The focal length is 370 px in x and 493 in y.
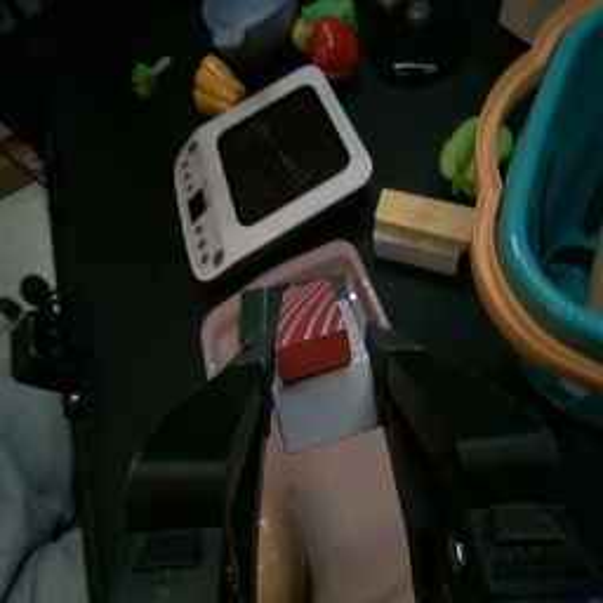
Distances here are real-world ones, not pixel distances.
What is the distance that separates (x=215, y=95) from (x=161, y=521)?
1.345ft

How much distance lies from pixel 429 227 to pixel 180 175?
10.20 inches

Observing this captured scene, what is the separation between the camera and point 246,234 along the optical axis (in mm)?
325

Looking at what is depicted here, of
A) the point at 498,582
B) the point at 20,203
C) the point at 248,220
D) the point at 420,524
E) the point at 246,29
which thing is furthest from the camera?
the point at 20,203

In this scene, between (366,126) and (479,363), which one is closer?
(479,363)

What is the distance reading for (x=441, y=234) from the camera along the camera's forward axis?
28.3cm

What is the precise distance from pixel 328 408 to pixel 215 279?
0.756ft

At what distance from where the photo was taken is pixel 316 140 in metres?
0.352

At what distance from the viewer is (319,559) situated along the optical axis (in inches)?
9.58

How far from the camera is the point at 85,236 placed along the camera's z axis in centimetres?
42.5

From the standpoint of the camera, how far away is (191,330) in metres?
0.339

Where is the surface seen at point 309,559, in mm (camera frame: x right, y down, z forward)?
(4, 129, 244)

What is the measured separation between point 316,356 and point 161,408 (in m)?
0.245

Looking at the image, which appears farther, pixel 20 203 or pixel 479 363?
pixel 20 203

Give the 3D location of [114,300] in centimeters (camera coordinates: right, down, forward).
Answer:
(-19.3, 0.0, 37.6)

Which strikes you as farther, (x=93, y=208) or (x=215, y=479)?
(x=93, y=208)

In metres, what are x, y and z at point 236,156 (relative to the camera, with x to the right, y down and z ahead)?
(-0.066, -0.107, 0.368)

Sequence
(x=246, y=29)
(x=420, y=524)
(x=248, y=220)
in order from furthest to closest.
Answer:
(x=246, y=29), (x=248, y=220), (x=420, y=524)

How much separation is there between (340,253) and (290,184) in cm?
6.7

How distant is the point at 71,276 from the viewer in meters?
0.403

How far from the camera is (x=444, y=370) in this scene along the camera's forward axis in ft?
0.332

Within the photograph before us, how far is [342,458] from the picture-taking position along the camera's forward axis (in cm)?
26.6

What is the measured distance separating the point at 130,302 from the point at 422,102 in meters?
0.337
